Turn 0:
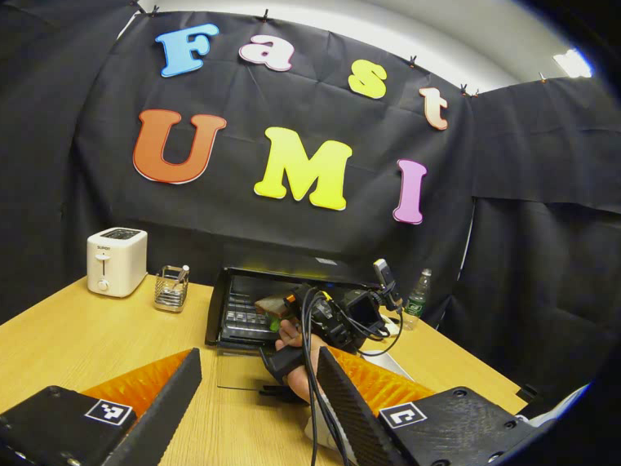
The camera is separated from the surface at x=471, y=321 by ninety-seven centimetres.
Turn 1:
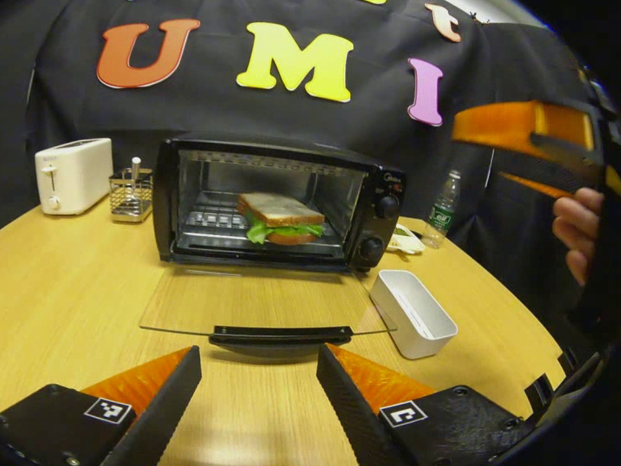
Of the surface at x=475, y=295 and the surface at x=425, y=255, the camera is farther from the surface at x=425, y=255.
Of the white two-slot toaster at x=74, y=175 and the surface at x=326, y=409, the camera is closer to the surface at x=326, y=409.
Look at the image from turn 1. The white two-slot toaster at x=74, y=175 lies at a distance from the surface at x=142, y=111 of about thirty centimetres.
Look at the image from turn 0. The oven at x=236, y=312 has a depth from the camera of fifty centimetres.
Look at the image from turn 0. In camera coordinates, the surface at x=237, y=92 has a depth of seventy-five centimetres.
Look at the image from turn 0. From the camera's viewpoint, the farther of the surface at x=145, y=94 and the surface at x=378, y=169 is the surface at x=378, y=169.
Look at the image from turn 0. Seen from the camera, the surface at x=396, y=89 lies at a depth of ninety-five centimetres.
